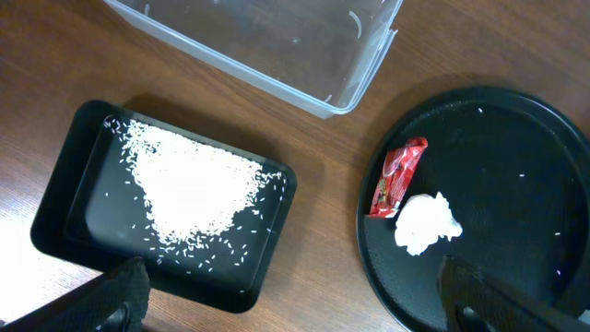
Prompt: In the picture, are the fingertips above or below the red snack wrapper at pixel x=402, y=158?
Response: In the picture, the fingertips are below the red snack wrapper at pixel x=402, y=158.

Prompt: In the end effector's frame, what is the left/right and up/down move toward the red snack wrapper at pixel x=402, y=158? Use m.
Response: The alignment correction needed for the red snack wrapper at pixel x=402, y=158 in the gripper frame is 0.13m right and 0.08m down.

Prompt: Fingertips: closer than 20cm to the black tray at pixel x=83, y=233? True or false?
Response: false

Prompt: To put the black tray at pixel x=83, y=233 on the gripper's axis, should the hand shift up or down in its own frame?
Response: In the tool frame, the vertical direction toward the black tray at pixel x=83, y=233 is down.

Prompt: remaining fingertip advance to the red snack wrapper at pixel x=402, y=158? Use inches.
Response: 10in ahead.

